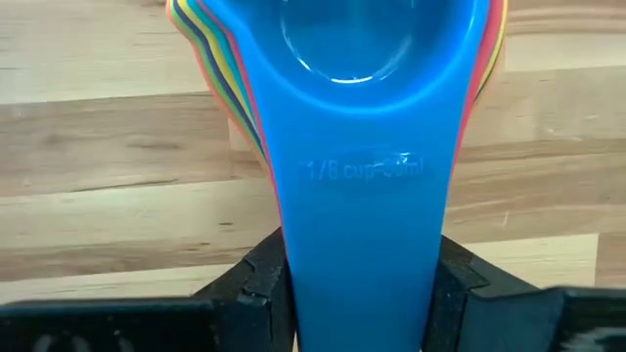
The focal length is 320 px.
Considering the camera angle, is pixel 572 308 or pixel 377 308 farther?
pixel 377 308

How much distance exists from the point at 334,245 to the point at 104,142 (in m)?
0.141

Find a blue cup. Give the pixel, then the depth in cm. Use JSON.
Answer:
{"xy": [362, 89], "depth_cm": 6.5}

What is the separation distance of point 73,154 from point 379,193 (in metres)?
0.160

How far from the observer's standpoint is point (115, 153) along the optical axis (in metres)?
0.156

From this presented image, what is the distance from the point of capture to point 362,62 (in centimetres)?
6.5

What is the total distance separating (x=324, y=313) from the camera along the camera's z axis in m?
0.080

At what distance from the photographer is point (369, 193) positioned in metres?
0.067

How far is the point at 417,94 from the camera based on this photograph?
0.060 m

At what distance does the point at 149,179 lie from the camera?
0.520 ft

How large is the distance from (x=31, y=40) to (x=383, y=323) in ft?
0.626

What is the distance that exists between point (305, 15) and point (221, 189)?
116 millimetres

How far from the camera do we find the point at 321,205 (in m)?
0.068

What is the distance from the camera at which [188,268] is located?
0.550 feet

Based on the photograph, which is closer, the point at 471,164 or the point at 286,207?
the point at 286,207

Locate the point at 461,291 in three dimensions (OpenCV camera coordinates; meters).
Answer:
(0.028, 0.022, 0.062)

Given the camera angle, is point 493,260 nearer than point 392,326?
No

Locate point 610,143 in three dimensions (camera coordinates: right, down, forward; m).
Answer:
(0.155, -0.018, 0.167)

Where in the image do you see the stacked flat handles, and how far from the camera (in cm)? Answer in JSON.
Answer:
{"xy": [308, 285], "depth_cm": 7.6}
